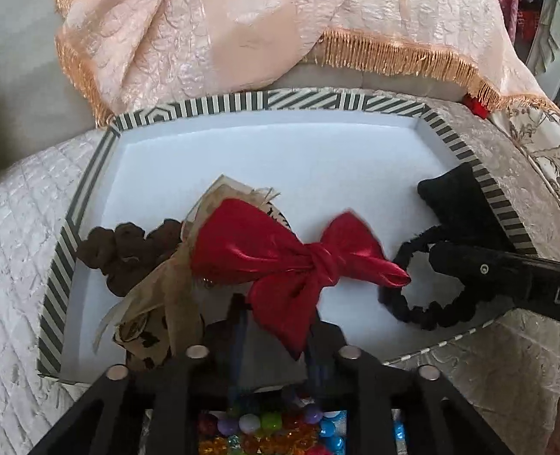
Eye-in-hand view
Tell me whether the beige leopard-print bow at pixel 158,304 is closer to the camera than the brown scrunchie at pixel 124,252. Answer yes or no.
Yes
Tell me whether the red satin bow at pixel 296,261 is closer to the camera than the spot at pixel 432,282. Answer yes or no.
Yes
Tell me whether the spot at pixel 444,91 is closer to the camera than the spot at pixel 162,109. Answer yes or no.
No
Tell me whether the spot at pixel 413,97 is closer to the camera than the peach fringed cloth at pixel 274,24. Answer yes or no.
No
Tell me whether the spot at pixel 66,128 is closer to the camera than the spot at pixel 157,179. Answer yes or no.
No
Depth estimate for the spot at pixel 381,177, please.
211 mm
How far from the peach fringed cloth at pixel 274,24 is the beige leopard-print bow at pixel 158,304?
291 mm
